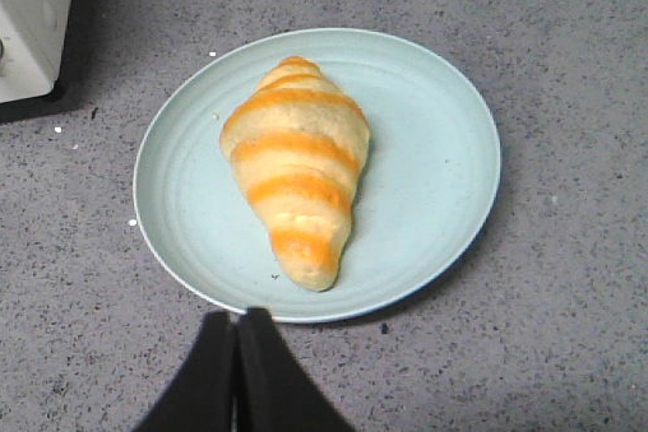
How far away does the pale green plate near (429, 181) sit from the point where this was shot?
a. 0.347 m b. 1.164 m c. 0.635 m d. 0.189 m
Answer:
a
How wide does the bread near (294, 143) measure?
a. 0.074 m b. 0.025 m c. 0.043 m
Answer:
a
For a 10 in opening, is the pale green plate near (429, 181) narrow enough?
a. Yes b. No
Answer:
a
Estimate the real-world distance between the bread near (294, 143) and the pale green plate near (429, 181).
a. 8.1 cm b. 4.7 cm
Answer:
a
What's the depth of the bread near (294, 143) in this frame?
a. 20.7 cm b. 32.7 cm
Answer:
b
